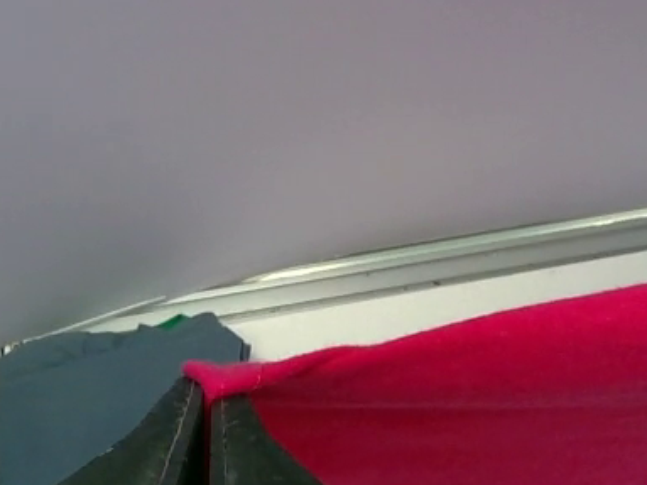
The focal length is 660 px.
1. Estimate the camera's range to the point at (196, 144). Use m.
It's about 0.62 m away.
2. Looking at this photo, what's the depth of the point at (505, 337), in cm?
Somewhere near 15 cm.
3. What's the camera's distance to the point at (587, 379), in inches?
6 in from the camera.
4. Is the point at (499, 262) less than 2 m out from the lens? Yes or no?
yes
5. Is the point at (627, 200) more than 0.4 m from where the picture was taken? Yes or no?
yes
